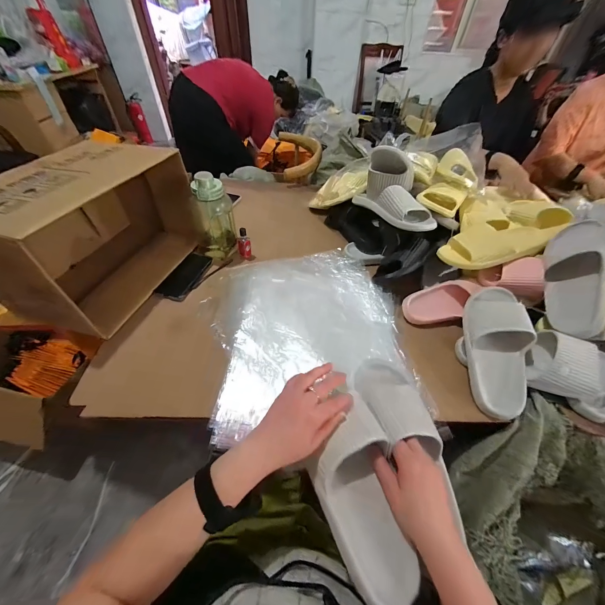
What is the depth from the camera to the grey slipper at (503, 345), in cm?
51.1
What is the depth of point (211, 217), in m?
0.644
